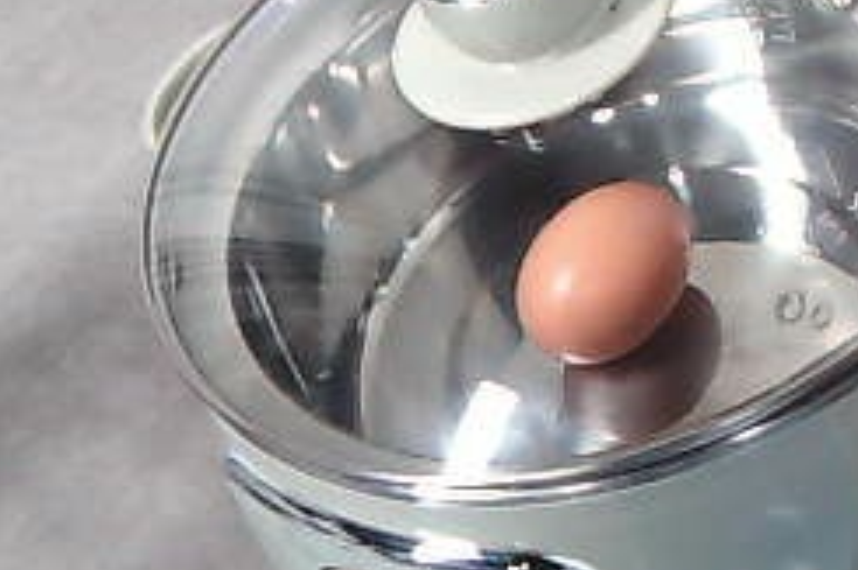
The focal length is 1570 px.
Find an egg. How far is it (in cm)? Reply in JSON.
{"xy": [607, 264], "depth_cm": 43.4}
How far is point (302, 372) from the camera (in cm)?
43.5
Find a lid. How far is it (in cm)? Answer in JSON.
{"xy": [817, 40], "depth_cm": 44.9}
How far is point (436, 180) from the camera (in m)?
0.483
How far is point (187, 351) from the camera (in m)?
0.405
